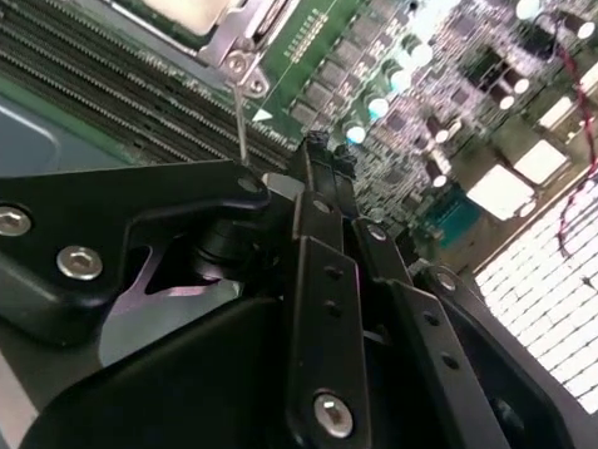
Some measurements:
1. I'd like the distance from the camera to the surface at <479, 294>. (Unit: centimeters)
20.7
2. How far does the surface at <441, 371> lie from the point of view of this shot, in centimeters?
8.0
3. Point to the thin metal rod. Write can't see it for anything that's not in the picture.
<240, 117>
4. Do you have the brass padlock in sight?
No.
